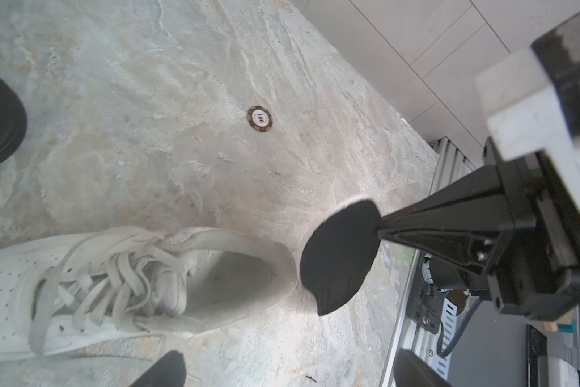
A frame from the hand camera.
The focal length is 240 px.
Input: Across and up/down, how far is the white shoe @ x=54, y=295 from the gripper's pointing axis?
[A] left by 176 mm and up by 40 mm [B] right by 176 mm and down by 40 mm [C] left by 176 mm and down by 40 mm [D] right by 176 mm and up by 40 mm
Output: [C] left by 176 mm and down by 40 mm
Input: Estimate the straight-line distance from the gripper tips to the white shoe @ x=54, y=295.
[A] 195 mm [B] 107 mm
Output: [A] 195 mm
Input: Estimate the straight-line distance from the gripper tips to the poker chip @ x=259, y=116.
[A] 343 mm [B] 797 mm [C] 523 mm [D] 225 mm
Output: [A] 343 mm
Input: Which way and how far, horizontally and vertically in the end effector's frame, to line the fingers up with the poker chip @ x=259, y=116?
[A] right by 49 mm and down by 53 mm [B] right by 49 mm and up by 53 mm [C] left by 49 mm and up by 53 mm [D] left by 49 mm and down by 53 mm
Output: [C] left by 49 mm and up by 53 mm
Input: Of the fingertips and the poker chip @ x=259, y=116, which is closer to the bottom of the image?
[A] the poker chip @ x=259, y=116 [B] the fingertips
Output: [B] the fingertips
